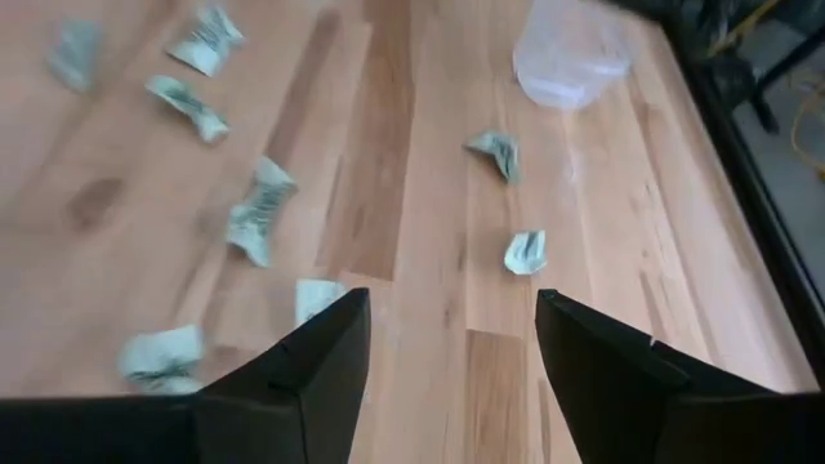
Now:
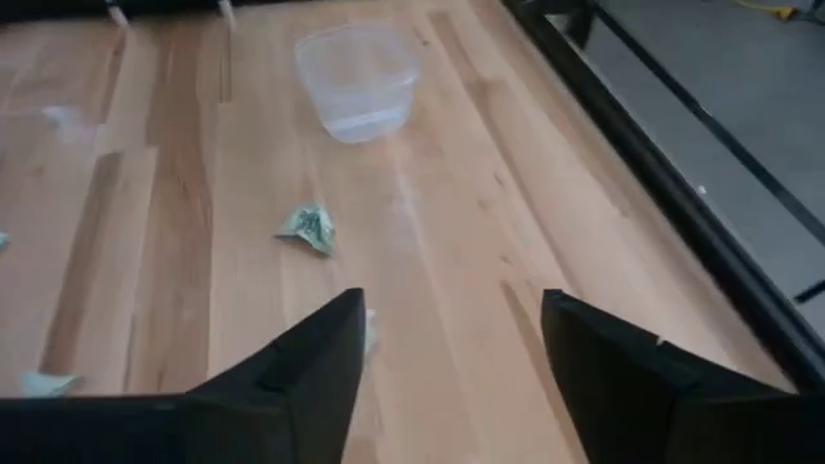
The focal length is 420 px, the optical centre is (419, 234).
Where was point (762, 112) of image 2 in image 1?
hidden
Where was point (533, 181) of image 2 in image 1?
[674, 203]
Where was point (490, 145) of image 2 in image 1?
[645, 158]
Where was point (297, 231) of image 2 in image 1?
[491, 151]
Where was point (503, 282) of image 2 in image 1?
[640, 270]
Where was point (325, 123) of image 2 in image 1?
[519, 75]
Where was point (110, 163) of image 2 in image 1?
[330, 20]
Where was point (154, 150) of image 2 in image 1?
[368, 26]
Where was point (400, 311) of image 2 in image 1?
[559, 256]
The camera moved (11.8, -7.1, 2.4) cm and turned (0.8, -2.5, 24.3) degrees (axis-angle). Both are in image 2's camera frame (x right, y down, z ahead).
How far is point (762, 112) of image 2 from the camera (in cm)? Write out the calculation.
In image 1: hidden, so can't triangulate
Depth by eye ~ 177.6 cm
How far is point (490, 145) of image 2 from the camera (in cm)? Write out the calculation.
In image 1: (645, 158)
Lens distortion: small
Corrected for the turn = (645, 158) rotated by (-0.8, 2.5, -24.3) degrees = (616, 71)
Disparity in x = 616 - 490 = 126 px
Pixels from centre = 616 - 419 = 197 px
Depth = (focal length * move right - pixels from centre * move ahead) / disparity = (420 * 11.8 - 197 * 2.4) / 126 = (4956 - 472.8) / 126 = 4483.2 / 126 = 35.6 cm
